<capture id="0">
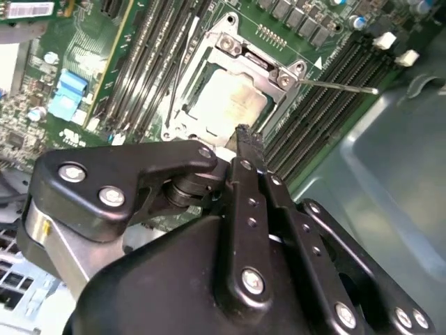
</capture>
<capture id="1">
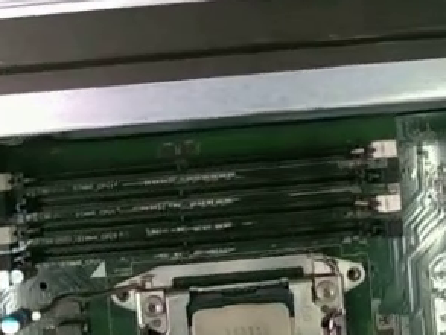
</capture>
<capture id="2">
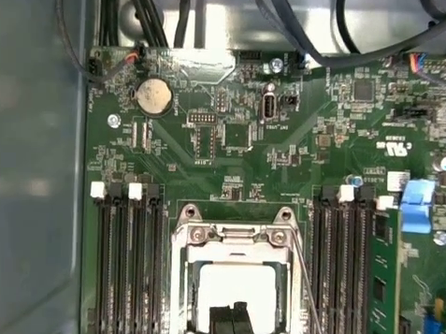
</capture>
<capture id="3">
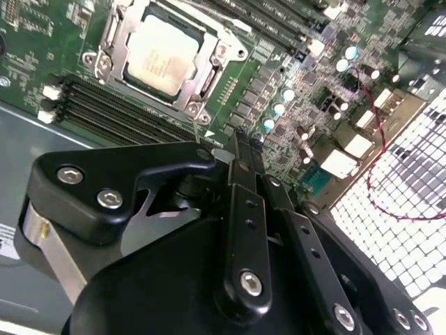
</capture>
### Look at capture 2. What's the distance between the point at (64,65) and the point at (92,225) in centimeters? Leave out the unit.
9

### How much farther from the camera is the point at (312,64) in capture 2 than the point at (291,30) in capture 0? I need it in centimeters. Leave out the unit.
4

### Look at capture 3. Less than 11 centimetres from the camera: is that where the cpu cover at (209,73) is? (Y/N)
N.

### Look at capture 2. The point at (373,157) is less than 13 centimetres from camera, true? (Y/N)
N.

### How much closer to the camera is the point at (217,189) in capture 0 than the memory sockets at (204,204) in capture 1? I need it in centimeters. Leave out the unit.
13

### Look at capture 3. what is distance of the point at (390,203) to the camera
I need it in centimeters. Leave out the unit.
17

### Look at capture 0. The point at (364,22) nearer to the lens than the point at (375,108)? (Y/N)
Y.

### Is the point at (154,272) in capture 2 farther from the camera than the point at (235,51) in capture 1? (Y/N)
Y.

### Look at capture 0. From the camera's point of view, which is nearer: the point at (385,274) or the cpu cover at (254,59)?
point at (385,274)

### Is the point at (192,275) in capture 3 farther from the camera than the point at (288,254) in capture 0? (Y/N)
N.

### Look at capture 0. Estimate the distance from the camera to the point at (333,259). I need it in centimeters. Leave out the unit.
10

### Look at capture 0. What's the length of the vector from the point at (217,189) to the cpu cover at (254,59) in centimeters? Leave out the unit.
11

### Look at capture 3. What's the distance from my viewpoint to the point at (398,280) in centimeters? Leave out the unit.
14

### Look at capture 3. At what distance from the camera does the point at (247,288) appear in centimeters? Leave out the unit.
6

